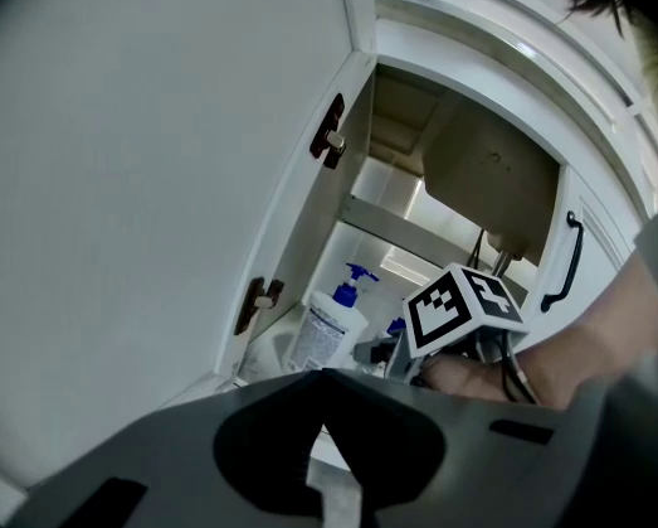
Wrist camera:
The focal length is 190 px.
1. Tell me the distance from the viewpoint to the point at (322, 309). Use cm.
23.6
2. What's the distance between the point at (454, 163) and the point at (403, 159)? Use cm.
24.2
3. Give the 3D distance separating the point at (237, 344) and the point at (250, 266). Use cm.
9.1
4. Tell me the distance from the camera to the point at (454, 163). Use cm.
29.5
5. Determine whether the point at (237, 344) or the point at (146, 276) is closer to the camera.
point at (146, 276)
6. Report the depth value at the point at (250, 266). Use cm.
14.1
